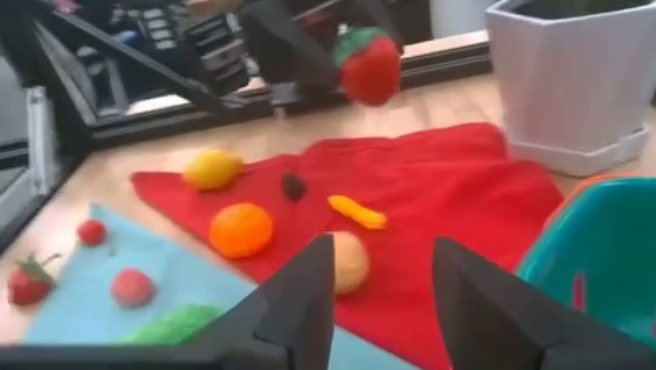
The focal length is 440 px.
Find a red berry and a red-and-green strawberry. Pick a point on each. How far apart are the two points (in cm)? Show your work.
Red berry: at (133, 289), depth: about 35.1 cm
Red-and-green strawberry: at (30, 280), depth: about 38.1 cm
Difference in the image plane: about 10.5 cm
Depth difference = 38.1 - 35.1 = 3.0 cm
Distance = sqrt(difference in the image plane^2 + depth difference^2) = sqrt(10.5^2 + 3.0^2) = 10.9 cm
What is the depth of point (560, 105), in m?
0.364
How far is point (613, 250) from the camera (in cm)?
24.2
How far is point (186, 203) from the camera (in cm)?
46.7
